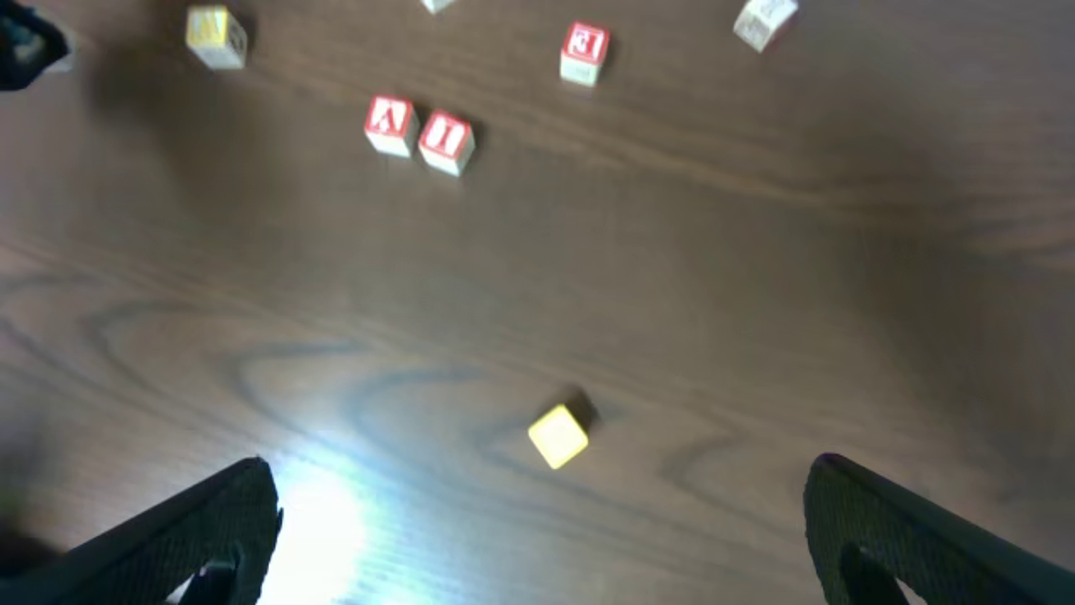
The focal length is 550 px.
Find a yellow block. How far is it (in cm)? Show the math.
Position in the image: (558, 436)
Edge pixels: (539, 451), (578, 421)
Size in pixels = sqrt((578 - 539)^2 + (451 - 421)^2) = 49 px
Physical size ≈ 3.2 cm
Distance from the camera = focal length * physical size / size in pixels = 550 * 3.2 / 49 = 35.9 cm
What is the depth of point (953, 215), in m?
0.413
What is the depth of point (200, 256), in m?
0.416
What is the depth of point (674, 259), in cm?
41.0
